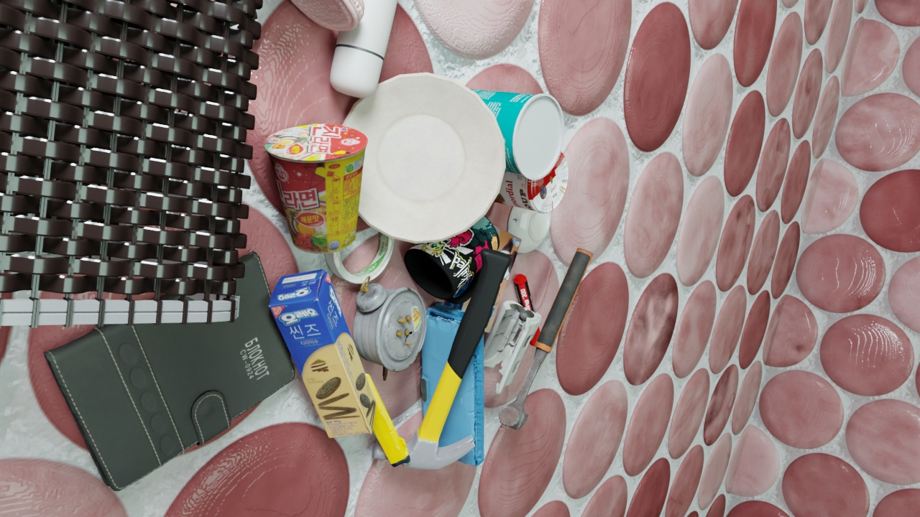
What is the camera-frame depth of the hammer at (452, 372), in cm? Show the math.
Edges: (511, 255), (430, 469)
Physical span across the view ≈ 29.5 cm
Span in pixels = √((511 − 430)² + (469 − 255)²) = 229 px
Focal length ≈ 660 px
Depth = focal length × physical span ÷ span in pixels = 660 × 29.5 ÷ 229 = 85.0 cm
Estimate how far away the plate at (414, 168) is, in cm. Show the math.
Edges: (424, 72), (424, 243)
Physical span across the view ≈ 19.4 cm
Span in pixels = 243 − 72 = 171 px
Depth = focal length × physical span ÷ span in pixels = 660 × 19.4 ÷ 171 = 74.9 cm
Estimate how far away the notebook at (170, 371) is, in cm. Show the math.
Edges: (76, 424), (276, 327)
Physical span across the view ≈ 21.7 cm
Span in pixels = √((276 − 76)² + (424 − 327)²) = 222 px
Depth = focal length × physical span ÷ span in pixels = 660 × 21.7 ÷ 222 = 64.5 cm
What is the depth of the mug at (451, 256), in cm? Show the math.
Edges: (408, 272), (498, 235)
Physical span across the view ≈ 12.8 cm
Span in pixels = √((498 − 408)² + (272 − 235)²) = 97 px
Depth = focal length × physical span ÷ span in pixels = 660 × 12.8 ÷ 97 = 87.1 cm
